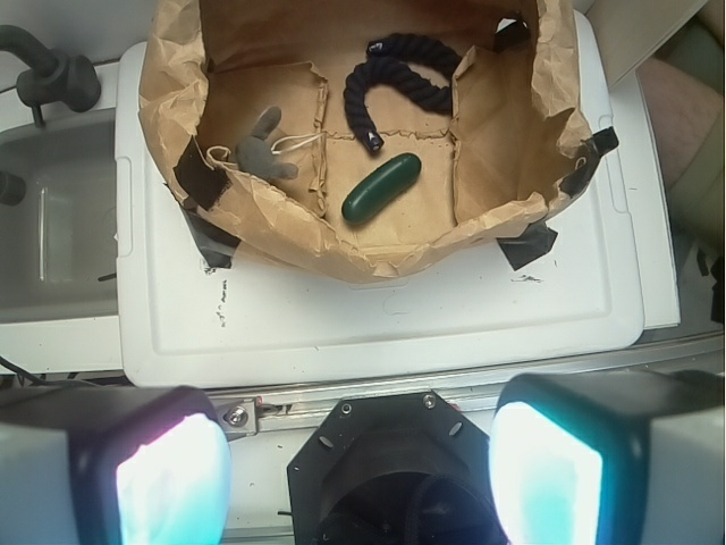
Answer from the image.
Operator: Where along the depth axis is the surface at [142, 326], counting from the camera? No need to be exact. Tell me briefly.
Robot: 308 mm or so.
Operator: Work out how far the white lid at [376, 317] is from the metal rail at [453, 379]. No need to be exact. Tell me briefly.
Robot: Best guess: 79 mm.
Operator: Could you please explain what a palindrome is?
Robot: A palindrome is a word or phrase that reads the same forwards and backwards, such as "level".
Operator: Work out how far the metal rail at [453, 379] is from the camera's viewpoint. No need to be exact. Answer in a sentence.
Robot: It's about 297 mm away.
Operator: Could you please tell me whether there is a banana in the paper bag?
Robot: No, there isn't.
Operator: What's the distance from my viewpoint to the white lid at [376, 317]? No need to be exact. Tell me briefly.
Robot: Close to 301 mm.
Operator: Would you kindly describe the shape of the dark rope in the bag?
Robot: The rope is bent into a curved loop, a bit like a horseshoe.
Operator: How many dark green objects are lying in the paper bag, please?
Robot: Just one.
